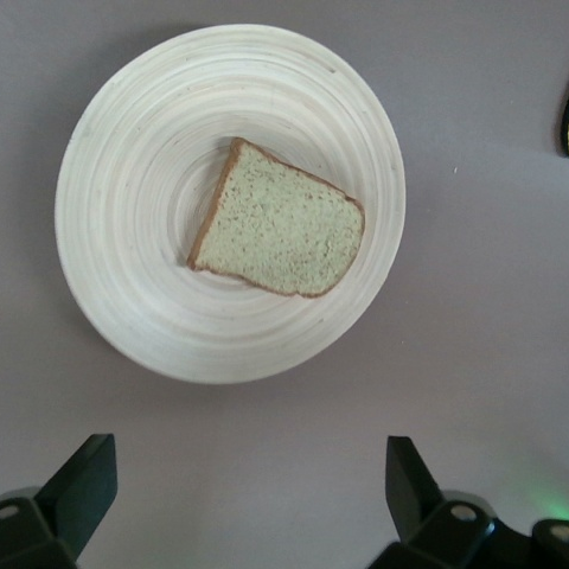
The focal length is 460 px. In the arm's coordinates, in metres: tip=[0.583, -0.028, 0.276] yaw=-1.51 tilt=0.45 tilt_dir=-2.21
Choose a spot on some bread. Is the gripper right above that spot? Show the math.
Bread: at (280, 230)
Where the gripper would land: (160, 259)
Offset right in the image: about 0.104 m
Offset up in the image: about 0.018 m
Image right, in the arm's axes = (cos(yaw), sin(yaw)) = (cos(-1.51), sin(-1.51)) = (0.061, -0.998)
Image up, in the arm's axes = (-sin(yaw), cos(yaw)) = (0.998, 0.061)
Move = offset right * image right + offset up * image up = 0.104 * (0.061, -0.998) + 0.018 * (0.998, 0.061) = (0.024, -0.103) m
Target = tip + move = (0.583, -0.028) + (0.024, -0.103) = (0.607, -0.131) m
Length of the move = sqrt(0.024^2 + (-0.103)^2) = 0.106 m
Lined up (within 0.02 m)? 0.106 >= 0.02, so no
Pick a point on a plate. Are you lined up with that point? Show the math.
Plate: at (146, 153)
Where the gripper would land: (160, 259)
Offset right in the image: about -0.002 m
Offset up in the image: about 0.088 m
Image right, in the arm's axes = (cos(yaw), sin(yaw)) = (cos(-1.51), sin(-1.51)) = (0.061, -0.998)
Image up, in the arm's axes = (-sin(yaw), cos(yaw)) = (0.998, 0.061)
Move = offset right * image right + offset up * image up = -0.002 * (0.061, -0.998) + 0.088 * (0.998, 0.061) = (0.088, 0.007) m
Target = tip + move = (0.583, -0.028) + (0.088, 0.007) = (0.671, -0.021) m
Length of the move = sqrt(0.088^2 + 0.007^2) = 0.088 m
Lined up (within 0.02 m)? 0.088 >= 0.02, so no
